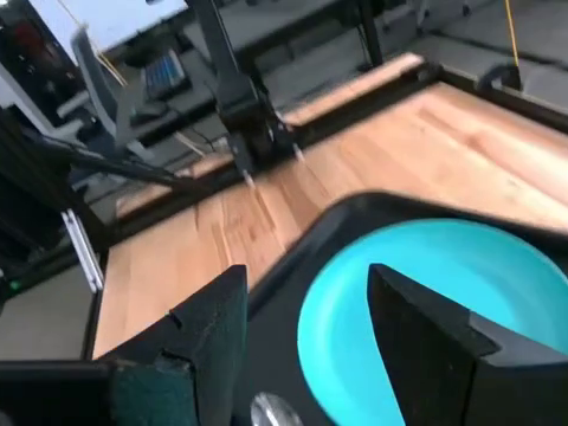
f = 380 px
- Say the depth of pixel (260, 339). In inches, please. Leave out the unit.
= 18.1
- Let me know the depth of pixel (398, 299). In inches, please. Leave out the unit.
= 3.4
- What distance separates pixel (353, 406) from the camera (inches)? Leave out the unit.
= 13.9
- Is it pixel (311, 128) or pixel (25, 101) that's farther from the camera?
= pixel (25, 101)
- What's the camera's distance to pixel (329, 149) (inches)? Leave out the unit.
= 29.1
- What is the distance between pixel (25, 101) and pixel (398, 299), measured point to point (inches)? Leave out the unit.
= 160.5
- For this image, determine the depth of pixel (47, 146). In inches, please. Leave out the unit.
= 25.5
